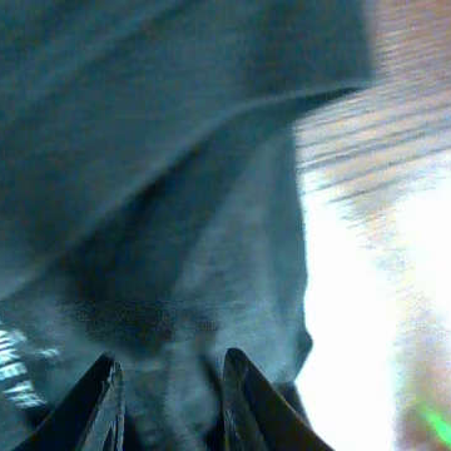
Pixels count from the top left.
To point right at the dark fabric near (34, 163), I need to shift 49 mm to the left and 30 mm up.
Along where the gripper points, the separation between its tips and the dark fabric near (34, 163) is 64 mm.
